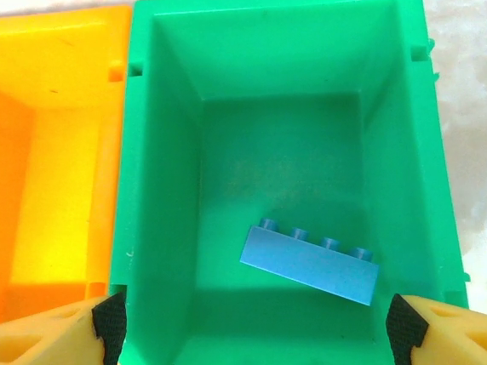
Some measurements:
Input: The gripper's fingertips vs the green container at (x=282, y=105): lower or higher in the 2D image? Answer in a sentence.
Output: The gripper's fingertips are lower in the 2D image.
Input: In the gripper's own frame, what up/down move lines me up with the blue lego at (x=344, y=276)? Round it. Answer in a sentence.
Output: The up/down offset of the blue lego at (x=344, y=276) from the tool axis, in the end effector's frame, is 3 cm down.
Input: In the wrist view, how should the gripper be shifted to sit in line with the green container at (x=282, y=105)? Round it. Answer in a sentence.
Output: Jog 2 cm to the right and 3 cm up.
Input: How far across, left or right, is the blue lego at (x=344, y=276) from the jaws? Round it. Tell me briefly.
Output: About 4 cm to the right, I think.
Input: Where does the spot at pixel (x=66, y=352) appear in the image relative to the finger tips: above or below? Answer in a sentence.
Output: The spot at pixel (x=66, y=352) appears below the finger tips in the image.
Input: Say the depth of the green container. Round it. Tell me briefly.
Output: 21 cm.
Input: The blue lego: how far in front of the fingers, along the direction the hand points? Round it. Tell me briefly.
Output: Around 5 cm forward.
